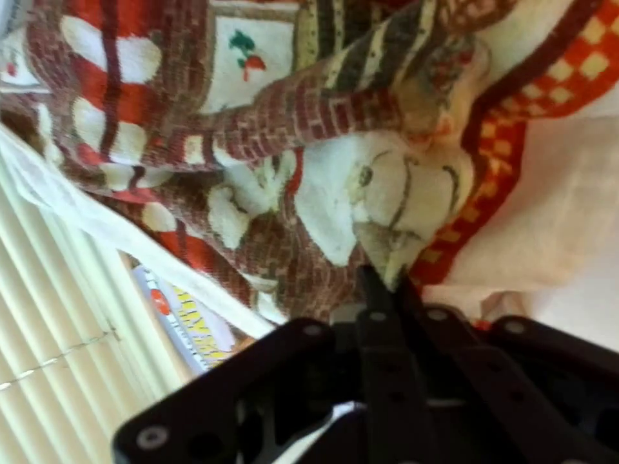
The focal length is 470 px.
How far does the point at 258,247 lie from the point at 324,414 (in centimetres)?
13.0

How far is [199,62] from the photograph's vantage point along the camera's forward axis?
0.240m

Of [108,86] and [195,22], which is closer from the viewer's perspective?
[195,22]

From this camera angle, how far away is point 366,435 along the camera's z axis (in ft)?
0.263

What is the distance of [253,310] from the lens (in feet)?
0.953

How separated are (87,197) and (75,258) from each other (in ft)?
0.596

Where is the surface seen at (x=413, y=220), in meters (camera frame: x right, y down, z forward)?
(0.033, -0.004, 0.150)

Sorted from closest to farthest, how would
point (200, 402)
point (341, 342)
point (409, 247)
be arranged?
point (200, 402), point (341, 342), point (409, 247)

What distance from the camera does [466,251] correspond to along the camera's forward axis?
0.169 m

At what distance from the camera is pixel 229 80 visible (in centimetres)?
23.4

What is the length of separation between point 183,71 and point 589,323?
0.234 m

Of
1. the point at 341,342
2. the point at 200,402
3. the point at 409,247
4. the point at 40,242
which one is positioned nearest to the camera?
the point at 200,402

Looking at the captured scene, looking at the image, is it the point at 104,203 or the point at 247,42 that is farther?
the point at 104,203

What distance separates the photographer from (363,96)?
16.2 cm

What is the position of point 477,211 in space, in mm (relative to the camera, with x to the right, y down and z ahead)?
(60, -7, 170)

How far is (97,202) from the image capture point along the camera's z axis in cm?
32.9

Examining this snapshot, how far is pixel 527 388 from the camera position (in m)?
0.092

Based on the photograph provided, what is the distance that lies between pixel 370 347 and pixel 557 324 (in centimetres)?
16.6

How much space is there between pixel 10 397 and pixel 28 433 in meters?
0.041

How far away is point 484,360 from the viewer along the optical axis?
3.96 inches

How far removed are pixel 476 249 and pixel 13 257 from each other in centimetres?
47.5

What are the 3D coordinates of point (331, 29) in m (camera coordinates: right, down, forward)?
(0.009, -0.082, 0.193)

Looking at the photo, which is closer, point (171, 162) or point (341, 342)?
point (341, 342)
